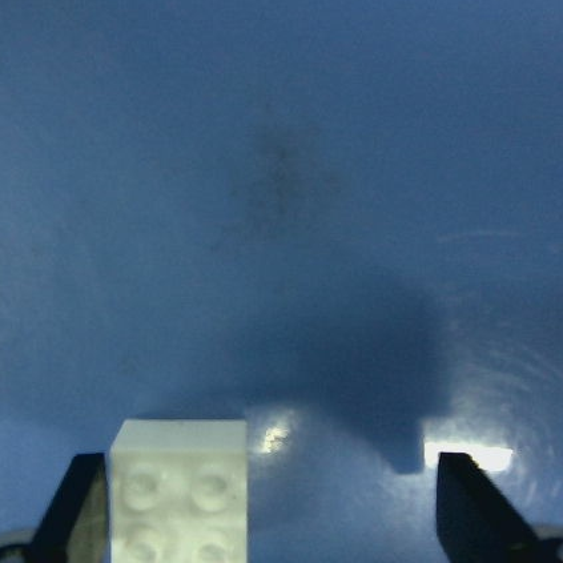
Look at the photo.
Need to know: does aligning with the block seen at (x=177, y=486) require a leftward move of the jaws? yes
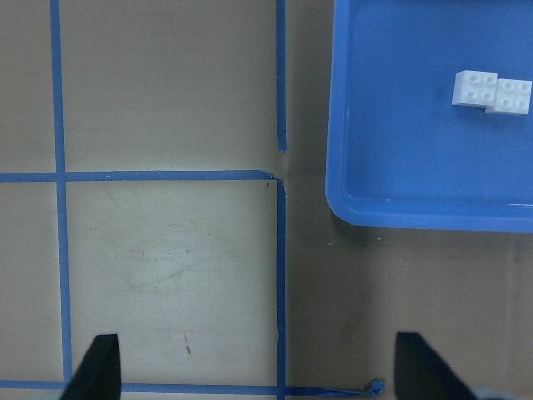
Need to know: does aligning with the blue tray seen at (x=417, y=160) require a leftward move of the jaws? no
